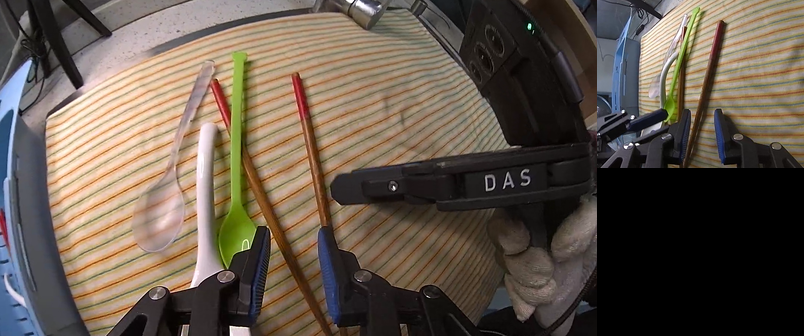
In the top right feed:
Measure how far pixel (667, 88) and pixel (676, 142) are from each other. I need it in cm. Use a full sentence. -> The real-world distance between pixel (667, 88) and pixel (676, 142) is approximately 13.3 centimetres.
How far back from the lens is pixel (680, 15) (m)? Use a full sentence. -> Relative to the camera, pixel (680, 15) sits at a depth of 0.193 metres.
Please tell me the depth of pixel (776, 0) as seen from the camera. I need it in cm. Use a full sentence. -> The distance between the lens and pixel (776, 0) is 8.7 centimetres.
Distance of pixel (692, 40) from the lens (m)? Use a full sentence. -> Pixel (692, 40) appears at a camera distance of 0.167 metres.
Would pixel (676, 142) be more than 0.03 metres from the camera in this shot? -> yes
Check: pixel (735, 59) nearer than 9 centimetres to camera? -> no
